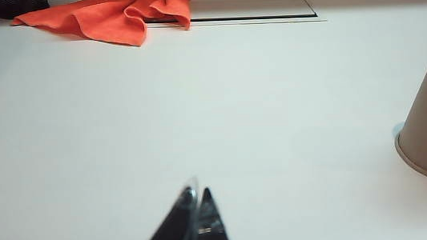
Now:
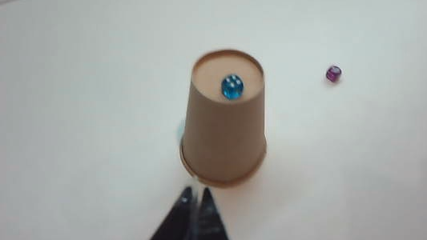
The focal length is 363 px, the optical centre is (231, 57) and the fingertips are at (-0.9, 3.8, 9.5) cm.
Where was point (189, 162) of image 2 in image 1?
[406, 149]
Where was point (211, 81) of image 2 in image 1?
out of view
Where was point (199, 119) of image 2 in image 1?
out of view
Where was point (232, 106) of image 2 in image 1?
out of view
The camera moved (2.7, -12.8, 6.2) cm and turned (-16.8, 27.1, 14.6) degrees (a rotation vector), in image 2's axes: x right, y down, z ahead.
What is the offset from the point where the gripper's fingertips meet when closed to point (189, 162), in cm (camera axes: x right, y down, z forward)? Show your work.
In image 1: (406, 149)
Lens distortion: small
With the camera's turn undone = (406, 149) rotated by (16.8, -27.1, -14.6) degrees = (224, 15)
Parallax in y = 15 - 162 = -147 px
Pixels from centre = 15 - 57 = -42 px
Depth = (focal length · move down - pixels from centre · move ahead) / parallax = (363 · (-12.8) - (-42) · 6.2) / (-147) = (-4646.4 - (-260.4)) / (-147) = -4386 / (-147) = 29.8 cm
Right of the camera = (x - centre x) · depth / focal length = (189 - 231) · 29.8 / 363 = -3.4 cm
Down from the camera = (y - centre y) · depth / focal length = (162 - 57) · 29.8 / 363 = 8.6 cm
Offset = (right, down, depth) - fingertips = (-3.4, 8.6, 29.8) - (-0.9, 3.8, 9.5) = (-2.5, 4.8, 20.3) cm
Between the fingers? no
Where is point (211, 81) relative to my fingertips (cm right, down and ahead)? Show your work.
In image 1: out of view, so can't triangulate
Estimated depth ≈ 25.5 cm
Right of the camera = (x - centre x) · depth / focal length = (211 - 231) · 25.5 / 363 = -1.4 cm
Down from the camera = (y - centre y) · depth / focal length = (81 - 57) · 25.5 / 363 = 1.7 cm
Offset = (right, down, depth) - fingertips = (-1.4, 1.7, 25.5) - (-0.9, 3.8, 9.5) = (-0.5, -2.1, 16.0) cm
Between the fingers? no
